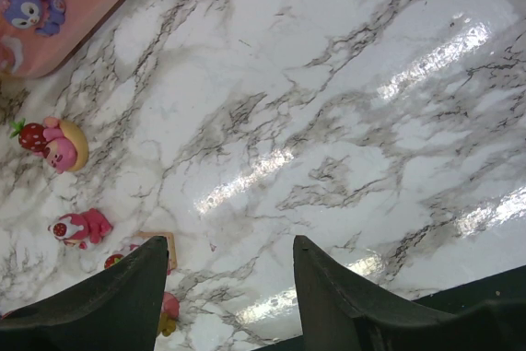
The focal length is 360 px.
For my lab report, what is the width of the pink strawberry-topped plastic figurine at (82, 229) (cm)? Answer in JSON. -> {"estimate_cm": 5.0}
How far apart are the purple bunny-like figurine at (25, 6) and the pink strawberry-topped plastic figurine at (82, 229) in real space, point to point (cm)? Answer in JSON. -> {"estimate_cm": 21.4}
